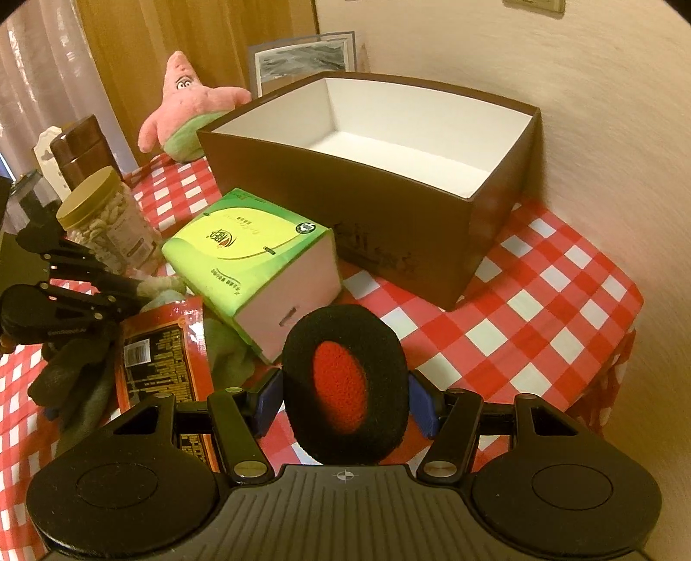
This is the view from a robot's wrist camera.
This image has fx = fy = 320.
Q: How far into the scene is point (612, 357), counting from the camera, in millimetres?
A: 222 millimetres
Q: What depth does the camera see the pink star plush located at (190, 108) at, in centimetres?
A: 47.8 centimetres
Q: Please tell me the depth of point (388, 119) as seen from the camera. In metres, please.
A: 0.446 metres
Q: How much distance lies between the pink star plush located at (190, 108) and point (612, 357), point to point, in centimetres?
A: 70.3 centimetres
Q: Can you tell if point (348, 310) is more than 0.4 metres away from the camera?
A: no
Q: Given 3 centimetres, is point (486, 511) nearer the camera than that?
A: no
